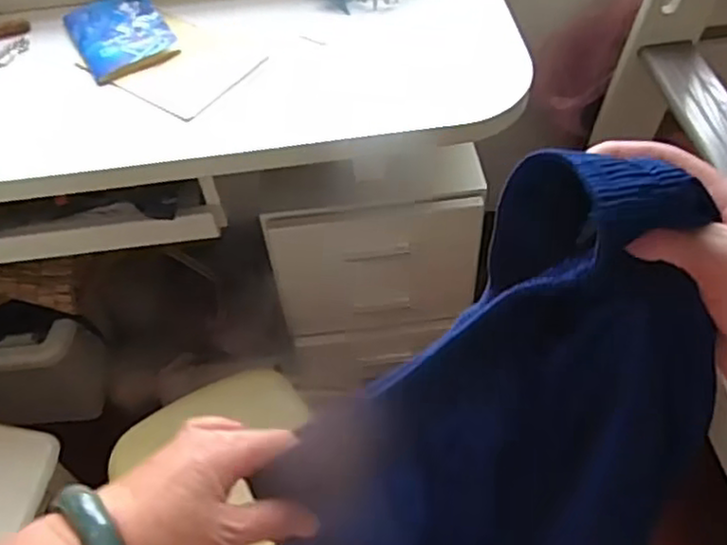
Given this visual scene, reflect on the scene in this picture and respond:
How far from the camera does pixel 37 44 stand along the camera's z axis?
110.3cm

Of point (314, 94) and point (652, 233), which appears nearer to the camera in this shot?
point (652, 233)

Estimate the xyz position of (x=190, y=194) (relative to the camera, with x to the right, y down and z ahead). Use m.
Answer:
(-0.258, -0.117, 1.023)

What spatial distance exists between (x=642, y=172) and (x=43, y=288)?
3.921 ft

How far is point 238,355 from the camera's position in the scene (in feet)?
4.871

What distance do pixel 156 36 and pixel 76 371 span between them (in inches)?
27.08

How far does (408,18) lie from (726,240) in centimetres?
93.0

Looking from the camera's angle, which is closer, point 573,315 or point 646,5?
point 573,315

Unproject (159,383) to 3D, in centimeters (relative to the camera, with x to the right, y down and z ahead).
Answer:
(-44.0, 23.6, 150.3)

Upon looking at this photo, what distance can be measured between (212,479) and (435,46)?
85.5cm

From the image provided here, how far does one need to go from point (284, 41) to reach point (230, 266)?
544mm

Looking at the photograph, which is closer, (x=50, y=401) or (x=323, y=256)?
(x=323, y=256)

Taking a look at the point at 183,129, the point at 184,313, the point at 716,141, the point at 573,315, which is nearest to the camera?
the point at 573,315

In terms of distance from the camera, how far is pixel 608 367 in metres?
0.316

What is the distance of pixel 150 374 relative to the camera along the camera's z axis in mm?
1566

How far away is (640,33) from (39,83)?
0.993 m

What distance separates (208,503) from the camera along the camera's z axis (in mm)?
348

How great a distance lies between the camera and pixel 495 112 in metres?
0.950

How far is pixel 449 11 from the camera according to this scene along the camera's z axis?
1106 millimetres

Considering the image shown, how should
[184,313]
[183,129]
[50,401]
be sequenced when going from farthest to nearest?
[184,313], [50,401], [183,129]

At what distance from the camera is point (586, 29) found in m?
1.368

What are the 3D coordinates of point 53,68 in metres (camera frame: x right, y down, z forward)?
(-0.483, -0.319, 1.058)

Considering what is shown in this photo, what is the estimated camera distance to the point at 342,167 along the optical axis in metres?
1.126
